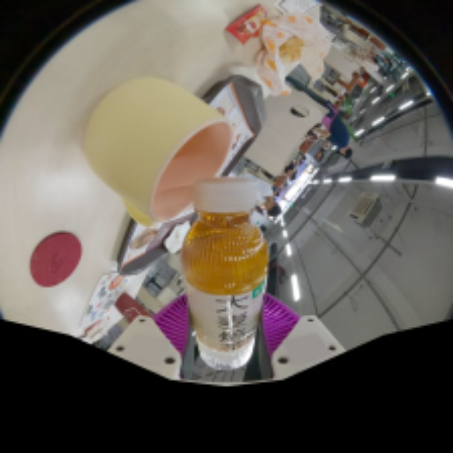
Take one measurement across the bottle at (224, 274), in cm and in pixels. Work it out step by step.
Physical span ≈ 4.6 cm
Endpoints: (185, 274), (265, 274)
Span in the image = 265 − 185 = 80 px
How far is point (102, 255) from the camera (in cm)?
22.4
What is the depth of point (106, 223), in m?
0.192
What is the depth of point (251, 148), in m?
0.590
